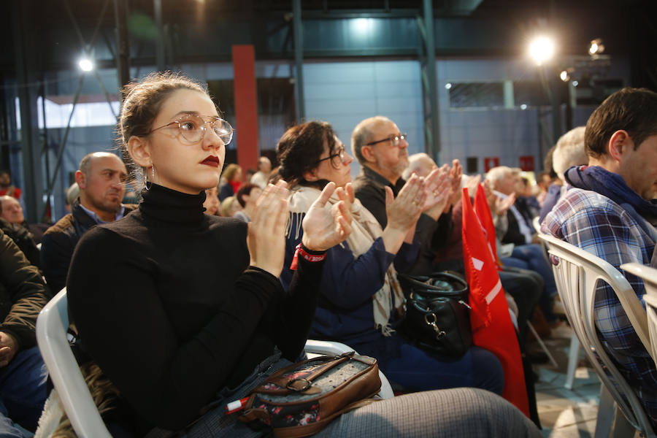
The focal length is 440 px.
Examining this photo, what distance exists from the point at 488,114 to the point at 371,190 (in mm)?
10726

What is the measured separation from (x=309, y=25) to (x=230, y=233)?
430 inches

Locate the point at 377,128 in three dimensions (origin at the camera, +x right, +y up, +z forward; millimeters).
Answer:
(300, 563, 2736)

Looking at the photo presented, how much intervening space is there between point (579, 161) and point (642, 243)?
4.39 ft

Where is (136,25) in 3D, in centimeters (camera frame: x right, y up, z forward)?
(-457, 460, 1050)

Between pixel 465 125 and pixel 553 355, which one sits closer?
pixel 553 355

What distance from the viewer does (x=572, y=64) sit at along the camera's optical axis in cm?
971

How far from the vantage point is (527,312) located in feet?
10.8

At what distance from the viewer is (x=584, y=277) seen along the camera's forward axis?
1456 mm

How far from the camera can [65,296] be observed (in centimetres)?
120

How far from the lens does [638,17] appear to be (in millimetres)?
11781

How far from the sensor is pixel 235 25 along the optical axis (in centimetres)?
1091

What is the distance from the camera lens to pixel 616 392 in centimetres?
153

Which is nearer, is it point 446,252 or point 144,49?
point 446,252

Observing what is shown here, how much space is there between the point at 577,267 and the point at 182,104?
53.1 inches

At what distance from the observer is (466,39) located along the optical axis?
11664mm

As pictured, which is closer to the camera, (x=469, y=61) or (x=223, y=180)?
(x=223, y=180)

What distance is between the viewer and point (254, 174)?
24.8 ft

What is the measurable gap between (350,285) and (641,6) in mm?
14011

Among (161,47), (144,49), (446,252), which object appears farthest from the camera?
(144,49)

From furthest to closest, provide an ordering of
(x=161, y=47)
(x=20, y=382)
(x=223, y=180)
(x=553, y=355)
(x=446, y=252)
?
(x=161, y=47)
(x=223, y=180)
(x=553, y=355)
(x=446, y=252)
(x=20, y=382)

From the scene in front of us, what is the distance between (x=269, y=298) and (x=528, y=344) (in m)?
3.41

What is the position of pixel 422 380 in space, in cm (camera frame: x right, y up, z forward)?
(38, -66, 181)
